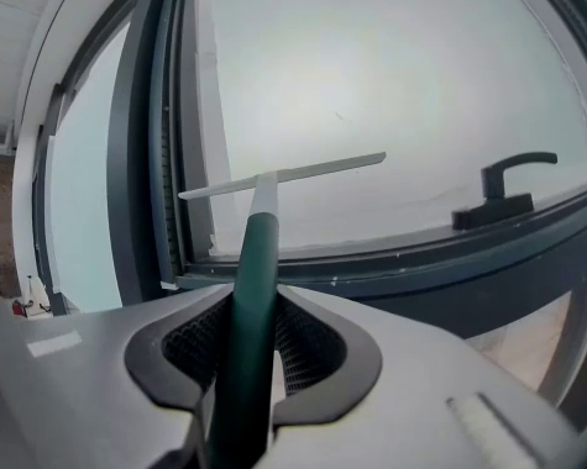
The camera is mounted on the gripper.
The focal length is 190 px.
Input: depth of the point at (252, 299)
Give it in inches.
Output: Looks like 3.7 inches.
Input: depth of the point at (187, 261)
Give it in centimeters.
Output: Approximately 22.7 centimeters.
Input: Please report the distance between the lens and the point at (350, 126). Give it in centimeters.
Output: 20.9 centimeters or so.
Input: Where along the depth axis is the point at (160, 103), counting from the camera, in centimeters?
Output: Roughly 17.9 centimeters from the viewpoint.
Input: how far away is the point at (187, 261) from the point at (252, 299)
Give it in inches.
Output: The distance is about 7.0 inches.
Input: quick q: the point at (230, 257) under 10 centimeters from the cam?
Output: No.
